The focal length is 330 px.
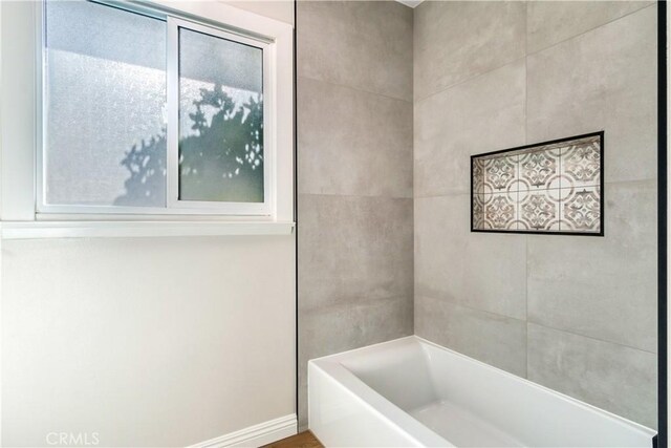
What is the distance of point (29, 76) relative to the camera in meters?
1.32

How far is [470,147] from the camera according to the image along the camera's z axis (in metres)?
1.99

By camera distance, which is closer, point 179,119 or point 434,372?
point 179,119

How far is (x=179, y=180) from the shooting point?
1.66 meters

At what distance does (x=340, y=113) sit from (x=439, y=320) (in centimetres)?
147

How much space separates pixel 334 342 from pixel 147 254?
1161 mm

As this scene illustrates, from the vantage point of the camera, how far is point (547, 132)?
1629 mm

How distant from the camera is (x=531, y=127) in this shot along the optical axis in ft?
5.57

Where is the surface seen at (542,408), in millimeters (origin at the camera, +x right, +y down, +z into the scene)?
(1011, 901, 1633)

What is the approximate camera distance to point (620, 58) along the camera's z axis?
1.39 m

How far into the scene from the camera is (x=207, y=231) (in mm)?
1626

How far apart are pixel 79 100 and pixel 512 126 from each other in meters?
2.08

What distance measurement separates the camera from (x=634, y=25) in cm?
135

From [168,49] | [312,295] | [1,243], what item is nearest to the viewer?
[1,243]

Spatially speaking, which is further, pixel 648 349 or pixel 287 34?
pixel 287 34

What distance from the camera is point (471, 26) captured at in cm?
198

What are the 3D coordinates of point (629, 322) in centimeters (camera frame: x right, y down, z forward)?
(121, 40, 137)

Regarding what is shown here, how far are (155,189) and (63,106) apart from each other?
48 cm

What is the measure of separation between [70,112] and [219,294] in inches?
40.8

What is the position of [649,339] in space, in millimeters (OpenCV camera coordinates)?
(1239, 455, 1320)

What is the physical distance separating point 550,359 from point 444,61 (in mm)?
1812

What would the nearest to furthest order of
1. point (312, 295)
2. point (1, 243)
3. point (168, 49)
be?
1. point (1, 243)
2. point (168, 49)
3. point (312, 295)

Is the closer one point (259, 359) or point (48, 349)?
point (48, 349)
